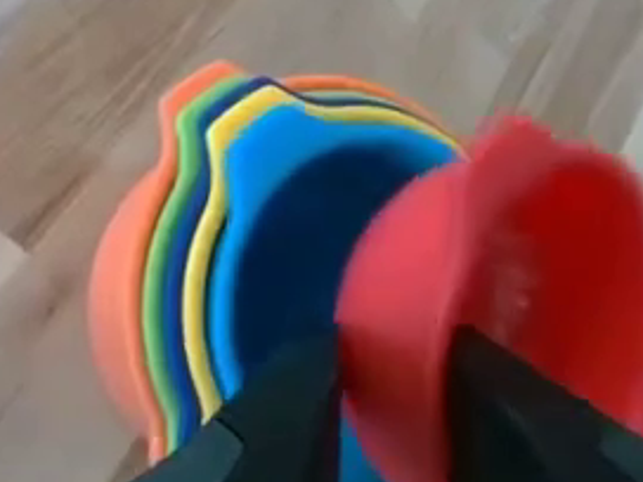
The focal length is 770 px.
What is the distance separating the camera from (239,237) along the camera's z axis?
0.402 feet

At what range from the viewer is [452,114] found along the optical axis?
23.2cm

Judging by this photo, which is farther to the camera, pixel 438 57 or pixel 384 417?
pixel 438 57

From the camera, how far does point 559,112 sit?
0.837 ft

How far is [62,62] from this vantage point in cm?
17.7

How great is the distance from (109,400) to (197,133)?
0.255 feet

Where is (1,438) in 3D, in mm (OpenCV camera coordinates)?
(-68, 42, 164)

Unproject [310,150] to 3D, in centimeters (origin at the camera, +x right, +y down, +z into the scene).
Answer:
(-0.2, -1.6, 13.1)

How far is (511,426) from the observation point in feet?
0.24

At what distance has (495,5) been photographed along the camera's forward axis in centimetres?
24.6

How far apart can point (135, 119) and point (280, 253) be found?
3.03 inches

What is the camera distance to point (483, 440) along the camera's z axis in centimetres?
8.2

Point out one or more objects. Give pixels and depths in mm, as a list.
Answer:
- red plastic measuring cup (528,305): 125 mm

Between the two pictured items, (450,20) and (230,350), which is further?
(450,20)

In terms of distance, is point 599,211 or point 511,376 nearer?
point 511,376

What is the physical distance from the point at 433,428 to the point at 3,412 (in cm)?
10.8

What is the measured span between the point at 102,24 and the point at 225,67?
1.26 inches

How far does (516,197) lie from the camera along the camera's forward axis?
115 millimetres
